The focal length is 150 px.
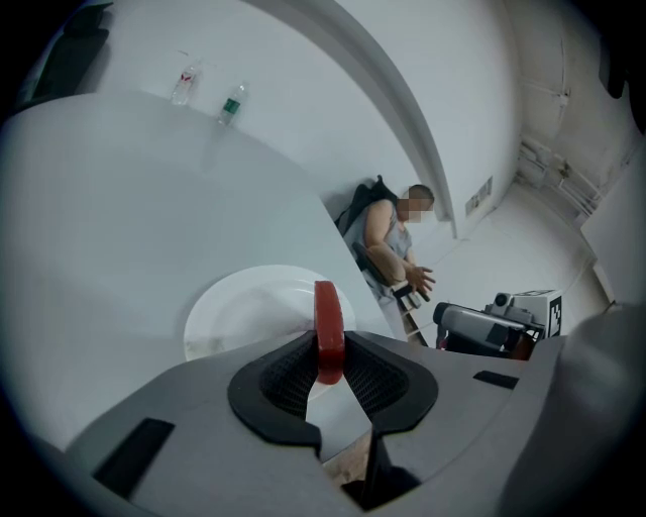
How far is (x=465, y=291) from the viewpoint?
5.552 feet

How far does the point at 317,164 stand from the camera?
81.7cm

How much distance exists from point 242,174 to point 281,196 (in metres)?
0.096

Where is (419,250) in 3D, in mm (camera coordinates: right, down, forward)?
(1309, -104, 1934)

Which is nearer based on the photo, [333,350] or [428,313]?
[333,350]

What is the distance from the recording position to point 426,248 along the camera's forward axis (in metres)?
1.930

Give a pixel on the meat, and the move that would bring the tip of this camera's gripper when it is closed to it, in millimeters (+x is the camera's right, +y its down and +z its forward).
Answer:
(328,327), offset (-6, -9, -17)

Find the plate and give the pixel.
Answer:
(237, 303)

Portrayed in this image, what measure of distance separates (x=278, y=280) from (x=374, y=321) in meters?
0.174

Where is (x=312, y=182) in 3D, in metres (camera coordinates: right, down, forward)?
(-0.083, -0.482, 0.903)

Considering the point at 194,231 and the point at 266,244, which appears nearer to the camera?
the point at 194,231

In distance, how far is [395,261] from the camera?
467 mm

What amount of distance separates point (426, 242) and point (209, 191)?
227.3 cm

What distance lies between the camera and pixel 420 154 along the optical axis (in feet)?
3.032

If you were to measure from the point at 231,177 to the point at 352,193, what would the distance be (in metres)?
0.946

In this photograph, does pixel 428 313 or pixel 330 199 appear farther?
pixel 428 313

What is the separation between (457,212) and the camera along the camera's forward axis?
4.548 ft

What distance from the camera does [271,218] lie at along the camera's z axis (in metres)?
0.235

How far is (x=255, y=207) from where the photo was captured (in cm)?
22.7
